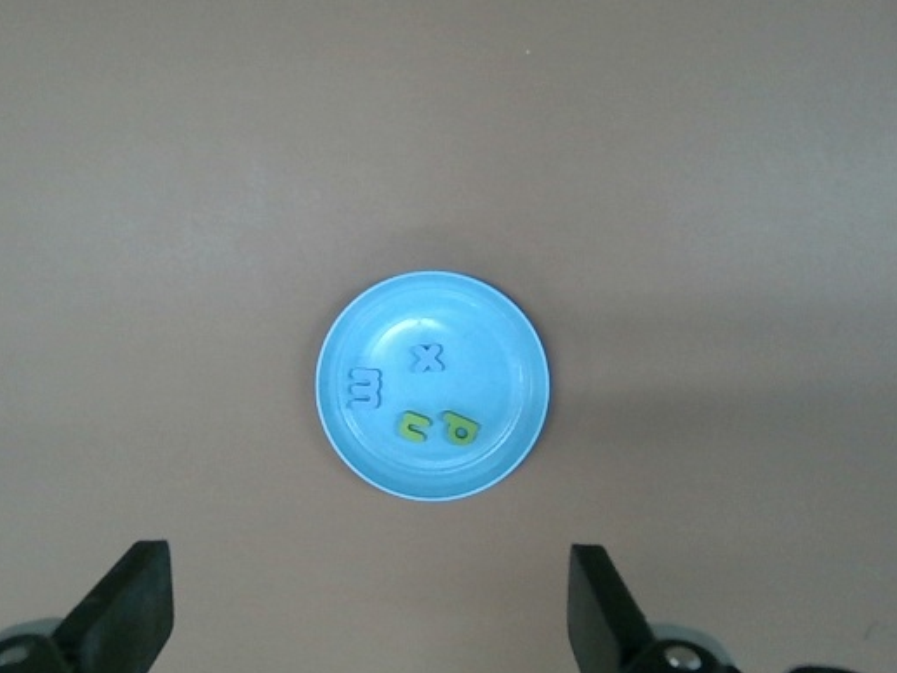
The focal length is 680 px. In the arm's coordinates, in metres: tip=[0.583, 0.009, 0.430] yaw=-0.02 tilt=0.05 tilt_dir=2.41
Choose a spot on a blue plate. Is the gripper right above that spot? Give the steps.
Blue plate: pixel (431, 385)
Where the gripper would land: (420, 370)
Gap right in the picture: about 0.009 m
Gap up in the picture: about -0.013 m
Picture right, in the arm's axes = (cos(yaw), sin(yaw)) = (cos(-0.02), sin(-0.02)) = (1.000, -0.020)
Picture up, in the arm's axes = (-sin(yaw), cos(yaw)) = (0.020, 1.000)
Move = gap right * picture right + gap up * picture up = 0.009 * (1.000, -0.020) + (-0.013) * (0.020, 1.000) = (0.009, -0.013) m
New position = tip + move = (0.583, 0.009) + (0.009, -0.013) = (0.592, -0.004) m
Distance to move = sqrt(0.009^2 + (-0.013)^2) = 0.016 m
Lined up (within 0.02 m)? 0.016 < 0.02, so yes
